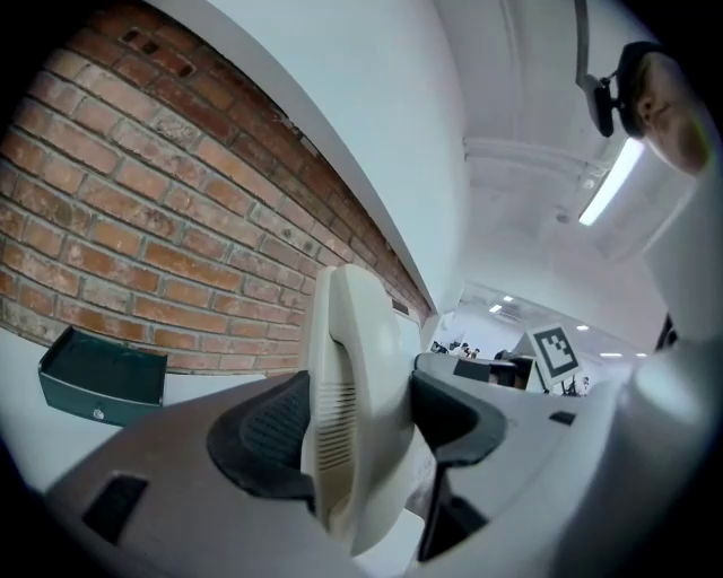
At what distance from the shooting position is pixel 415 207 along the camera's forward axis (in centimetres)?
72.2

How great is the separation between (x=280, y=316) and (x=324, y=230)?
320 millimetres

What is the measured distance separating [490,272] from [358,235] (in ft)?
9.045

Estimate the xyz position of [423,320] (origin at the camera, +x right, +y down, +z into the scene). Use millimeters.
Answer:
(889, 444, 2346)

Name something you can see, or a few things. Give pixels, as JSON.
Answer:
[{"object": "handset", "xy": [345, 419]}]

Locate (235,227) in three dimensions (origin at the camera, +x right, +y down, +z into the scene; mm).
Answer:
(-295, -146, 338)

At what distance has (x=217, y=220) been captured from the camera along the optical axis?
0.300 meters

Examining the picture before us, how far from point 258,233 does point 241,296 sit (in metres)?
0.171

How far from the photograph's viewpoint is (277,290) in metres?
0.485

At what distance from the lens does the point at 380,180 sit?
47.5 cm

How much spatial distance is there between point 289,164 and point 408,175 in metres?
0.453

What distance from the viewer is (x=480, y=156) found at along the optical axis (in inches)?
48.22

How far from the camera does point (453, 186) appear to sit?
47.35 inches

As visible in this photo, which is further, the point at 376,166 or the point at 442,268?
the point at 442,268

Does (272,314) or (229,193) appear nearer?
(229,193)

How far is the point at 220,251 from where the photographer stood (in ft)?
1.075

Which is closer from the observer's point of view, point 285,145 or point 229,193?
point 229,193

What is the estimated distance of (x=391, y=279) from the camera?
1084 mm
